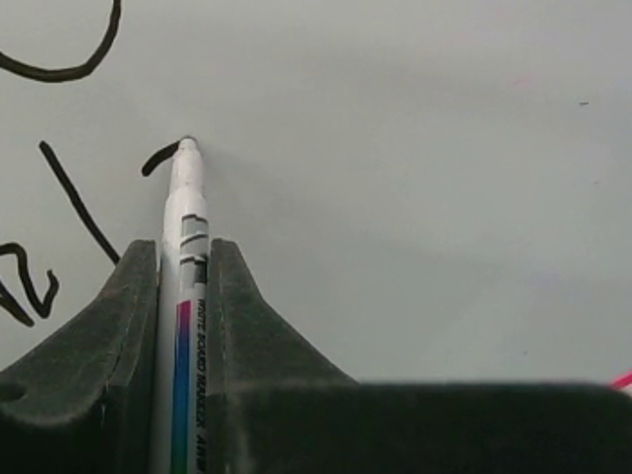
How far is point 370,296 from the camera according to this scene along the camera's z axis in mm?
229

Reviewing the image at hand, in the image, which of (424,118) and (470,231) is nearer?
(424,118)

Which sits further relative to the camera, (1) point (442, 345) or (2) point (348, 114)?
(1) point (442, 345)

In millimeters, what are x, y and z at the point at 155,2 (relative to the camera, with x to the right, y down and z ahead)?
(-38, -56, 162)

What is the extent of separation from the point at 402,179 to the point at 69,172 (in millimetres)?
94

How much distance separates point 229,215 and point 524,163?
9.0 cm

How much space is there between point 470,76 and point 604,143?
0.053 metres

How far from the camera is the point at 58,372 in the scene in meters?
0.082

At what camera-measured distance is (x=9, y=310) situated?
0.194m

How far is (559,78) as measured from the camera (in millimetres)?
206

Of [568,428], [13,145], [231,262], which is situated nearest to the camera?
[568,428]

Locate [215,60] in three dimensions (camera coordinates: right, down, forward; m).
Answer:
(-0.025, -0.044, 0.174)

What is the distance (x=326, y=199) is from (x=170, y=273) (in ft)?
0.266

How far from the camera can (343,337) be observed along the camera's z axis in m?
0.235

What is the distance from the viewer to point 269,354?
92 millimetres

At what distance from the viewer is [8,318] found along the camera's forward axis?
0.642 feet

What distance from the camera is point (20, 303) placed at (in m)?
0.194

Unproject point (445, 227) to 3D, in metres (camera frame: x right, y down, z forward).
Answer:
(0.039, -0.003, 0.223)

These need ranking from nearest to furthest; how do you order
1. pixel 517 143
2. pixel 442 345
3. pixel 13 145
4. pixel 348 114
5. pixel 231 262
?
pixel 231 262, pixel 13 145, pixel 348 114, pixel 517 143, pixel 442 345

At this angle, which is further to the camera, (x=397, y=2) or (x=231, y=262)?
(x=397, y=2)

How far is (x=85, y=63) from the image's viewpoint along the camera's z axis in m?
0.164

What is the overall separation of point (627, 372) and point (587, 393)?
0.884 ft

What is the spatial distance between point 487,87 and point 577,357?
120 mm
